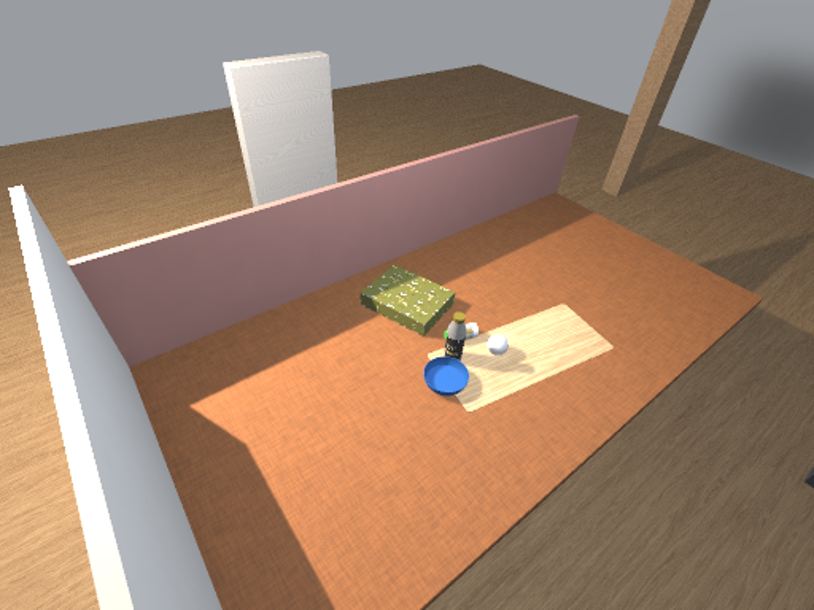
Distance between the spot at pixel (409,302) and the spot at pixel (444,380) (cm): 27
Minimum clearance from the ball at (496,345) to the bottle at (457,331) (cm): 7
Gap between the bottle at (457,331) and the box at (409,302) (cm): 8
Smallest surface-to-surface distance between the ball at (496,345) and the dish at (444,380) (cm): 10
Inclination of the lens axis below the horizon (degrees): 42
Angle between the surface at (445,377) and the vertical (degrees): 90
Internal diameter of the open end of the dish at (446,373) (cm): 11
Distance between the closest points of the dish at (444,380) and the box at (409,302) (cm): 11
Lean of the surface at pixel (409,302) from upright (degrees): 90
